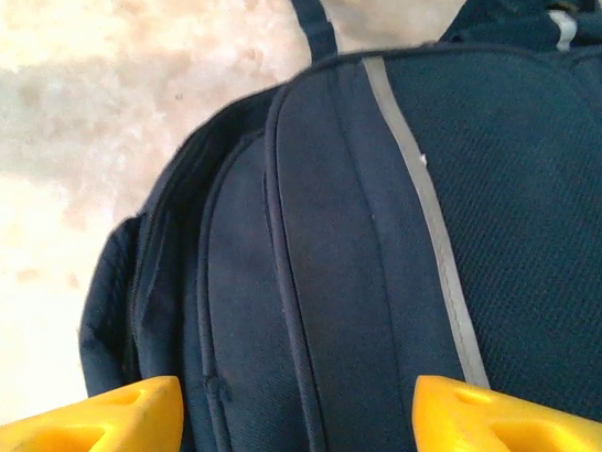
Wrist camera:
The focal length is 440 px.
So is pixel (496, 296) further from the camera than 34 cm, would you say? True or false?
false
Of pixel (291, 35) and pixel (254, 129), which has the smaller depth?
pixel (254, 129)
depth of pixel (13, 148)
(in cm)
29.2 cm
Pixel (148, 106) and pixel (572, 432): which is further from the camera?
pixel (148, 106)
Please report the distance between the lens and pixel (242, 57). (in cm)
33.6 cm
